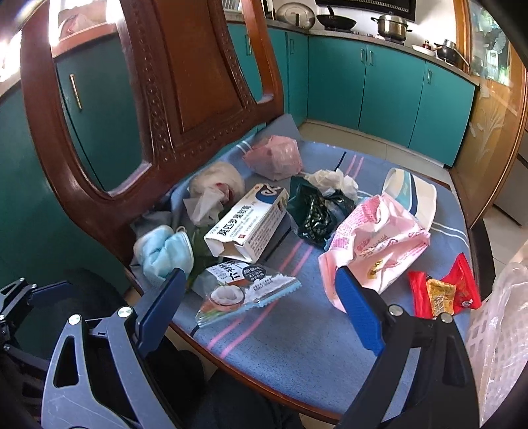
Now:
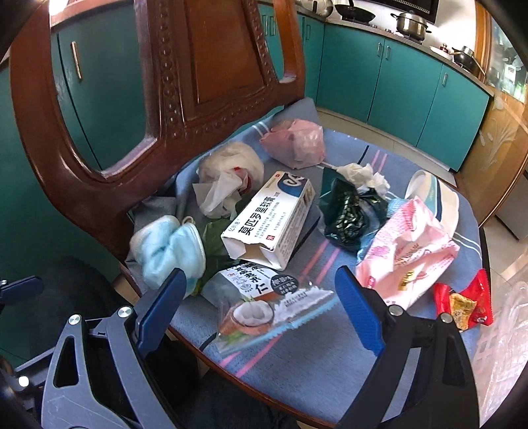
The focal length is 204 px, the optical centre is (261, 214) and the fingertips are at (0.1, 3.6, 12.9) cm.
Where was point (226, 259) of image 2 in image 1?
[212, 259]
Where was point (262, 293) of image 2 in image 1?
[235, 279]
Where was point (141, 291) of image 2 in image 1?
[143, 290]
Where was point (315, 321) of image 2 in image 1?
[280, 302]
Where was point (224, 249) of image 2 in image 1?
[209, 250]
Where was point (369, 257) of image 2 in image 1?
[332, 249]
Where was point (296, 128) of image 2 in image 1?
[273, 143]
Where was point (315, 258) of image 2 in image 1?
[291, 255]
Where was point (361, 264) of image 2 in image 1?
[324, 255]
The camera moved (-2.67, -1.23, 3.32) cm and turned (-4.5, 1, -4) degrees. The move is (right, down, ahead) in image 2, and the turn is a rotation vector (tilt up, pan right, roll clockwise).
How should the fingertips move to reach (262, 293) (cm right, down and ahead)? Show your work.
In image 1: (235, 279)
Lens distortion: small
Corrected for the turn = (235, 279) rotated by (4.5, -1, 4) degrees = (228, 260)
Parallax in x = 228 - 262 = -34 px
Pixels from centre = 228 - 261 = -33 px
Depth = (focal length * move right - pixels from centre * move ahead) / parallax = (204 * (-2.67) - (-33) * 3.32) / (-34) = (-544.68 - (-109.56)) / (-34) = -435.12 / (-34) = 12.8 cm
Right of the camera: about 0.1 cm
Down from the camera: about 5.3 cm
From the fingertips = (right, down, depth) - fingertips = (0.1, 5.3, 12.8) - (0.1, 3.6, 12.9) = (0.0, 1.7, -0.1) cm
Between the fingers? maybe
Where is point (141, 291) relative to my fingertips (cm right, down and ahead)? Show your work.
In image 1: (143, 290)
Lens distortion: large, but it mostly cancels out here
Corrected for the turn = (143, 290) rotated by (4.5, -1, 4) degrees = (137, 265)
Parallax in y = 265 - 291 = -26 px
Pixels from centre = 265 - 214 = 51 px
Depth = (focal length * move down - pixels from centre * move ahead) / parallax = (204 * (-1.23) - 51 * 3.32) / (-26) = (-250.92 - 169.32) / (-26) = -420.24 / (-26) = 16.2 cm
Right of the camera: about -11.6 cm
Down from the camera: about 7.5 cm
From the fingertips = (right, down, depth) - fingertips = (-11.6, 7.5, 16.2) - (0.1, 3.6, 12.9) = (-11.7, 3.9, 3.3) cm
Between the fingers? no
